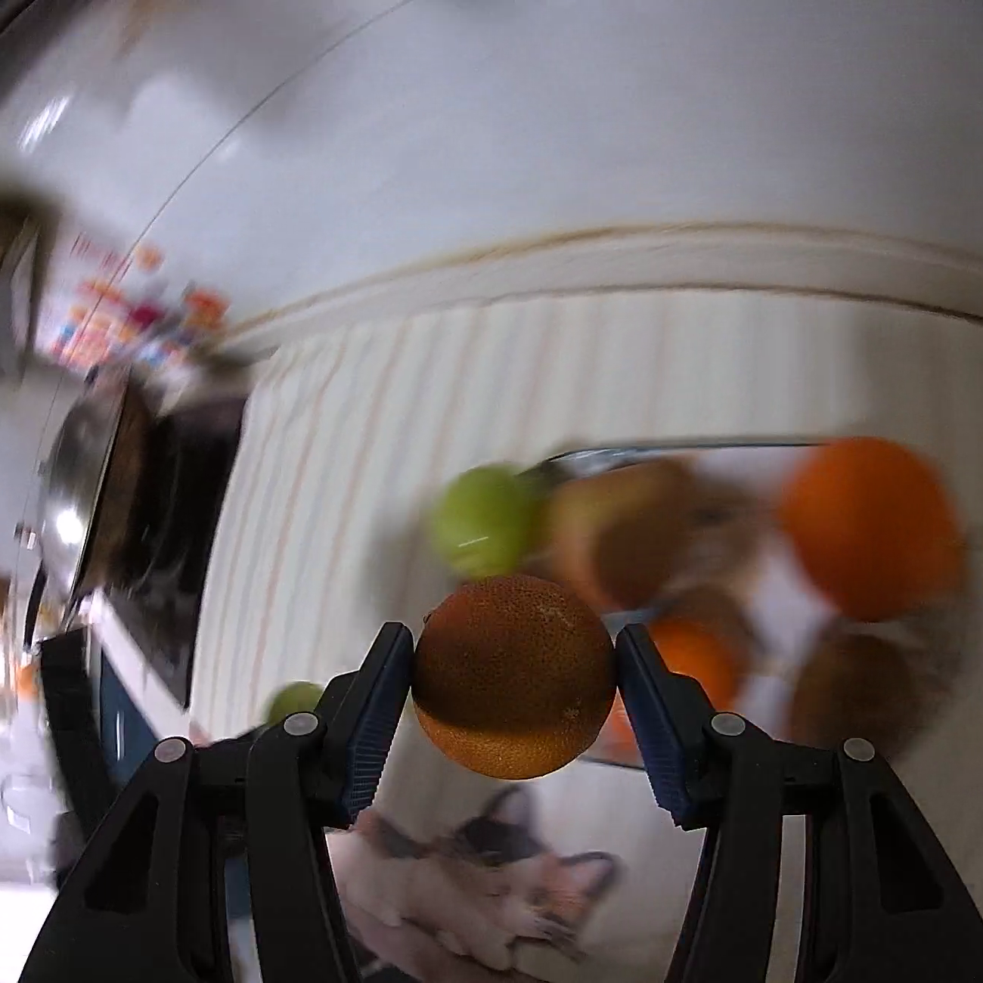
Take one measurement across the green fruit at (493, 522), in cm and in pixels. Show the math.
Actual size ≈ 5.4 cm
Edge pixels: (429, 513), (540, 529)
Size in the image = √((540 − 429)² + (529 − 513)²) = 112 px
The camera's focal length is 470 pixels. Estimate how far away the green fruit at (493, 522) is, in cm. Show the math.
Depth = focal length × actual size / size in the image = 470 × 5.4 / 112 = 22.7 cm
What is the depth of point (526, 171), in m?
0.216
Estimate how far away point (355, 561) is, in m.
0.345
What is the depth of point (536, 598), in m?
0.109
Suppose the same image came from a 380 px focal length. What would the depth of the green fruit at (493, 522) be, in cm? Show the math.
Depth = focal length × actual size / size in the image = 380 × 5.4 / 112 = 18.3 cm
